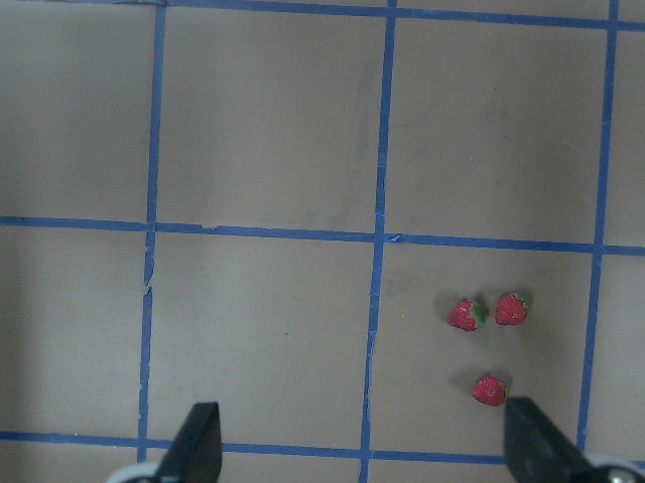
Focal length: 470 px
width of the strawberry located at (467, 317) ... 3.1cm
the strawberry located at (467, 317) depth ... 47.2cm
